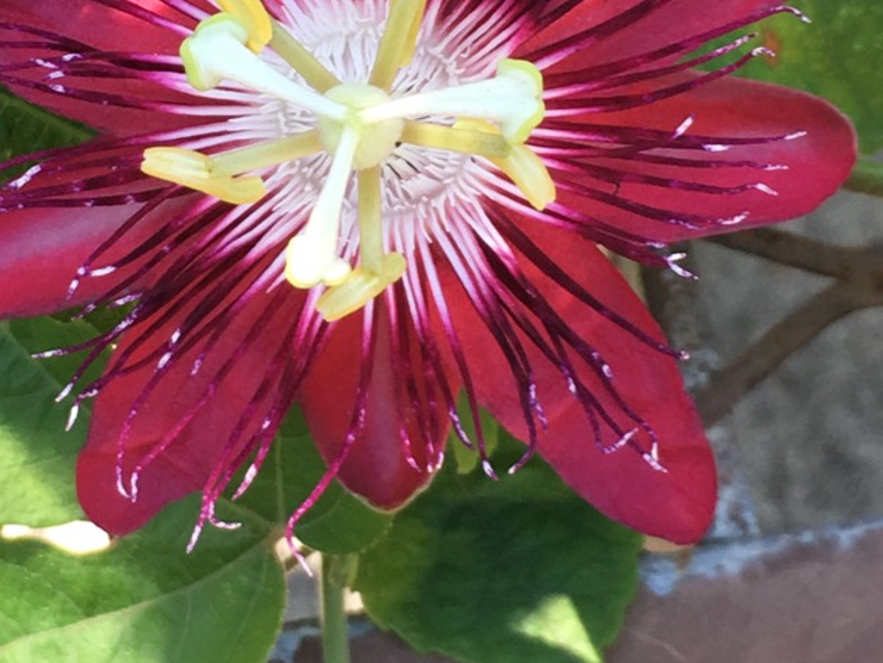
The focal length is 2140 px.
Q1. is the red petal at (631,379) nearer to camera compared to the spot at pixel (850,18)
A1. yes

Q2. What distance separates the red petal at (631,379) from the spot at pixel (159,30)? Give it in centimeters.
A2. roughly 6.0 cm

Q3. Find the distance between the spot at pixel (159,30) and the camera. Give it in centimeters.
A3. roughly 21.9 cm

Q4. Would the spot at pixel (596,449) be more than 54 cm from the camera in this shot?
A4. no

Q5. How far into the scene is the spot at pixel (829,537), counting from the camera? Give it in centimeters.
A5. roughly 28.9 cm

